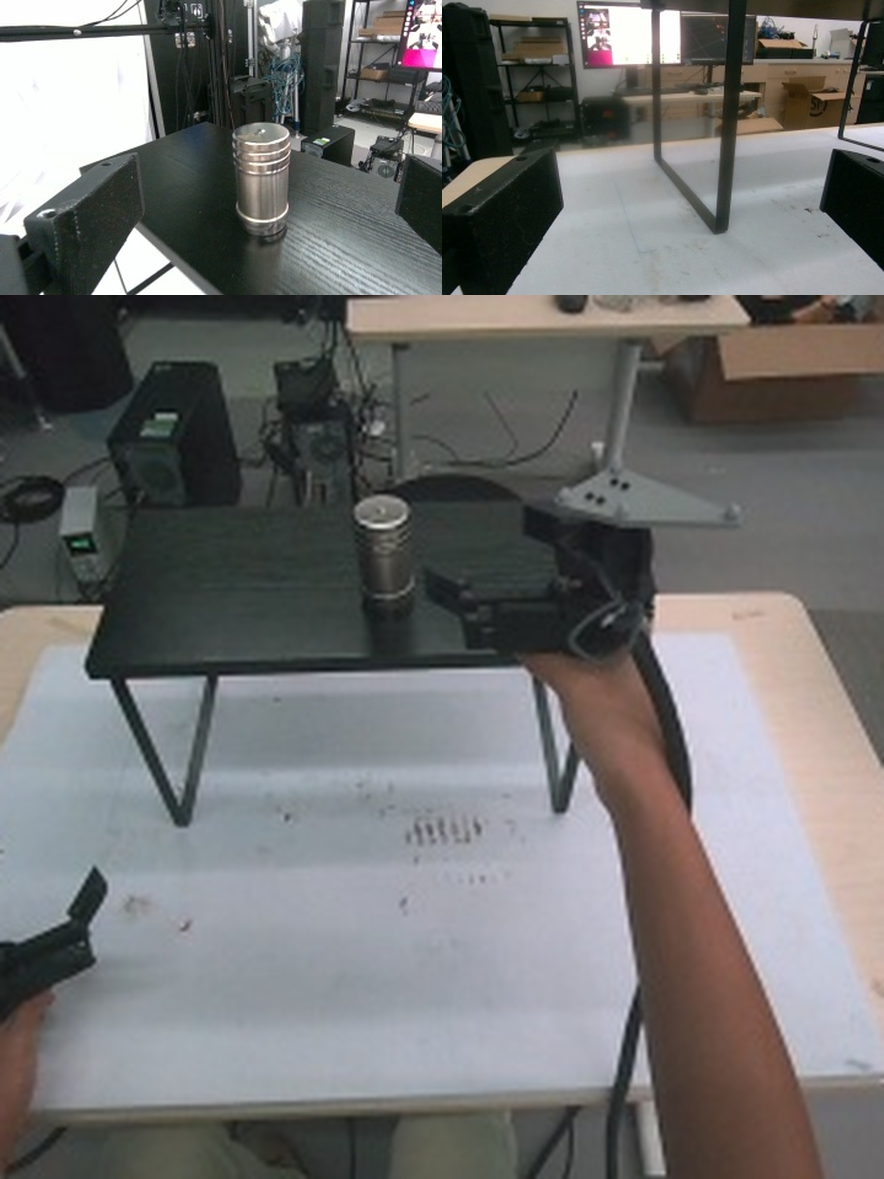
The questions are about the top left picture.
**Question:** How broad is the cylinder located at (262, 178)?
**Answer:** 0.038 m

**Question:** How long is the cylinder located at (262, 178), as best you can tell?
**Answer:** 0.087 m

**Question:** What's the depth to the cylinder located at (262, 178)?
**Answer:** 0.185 m

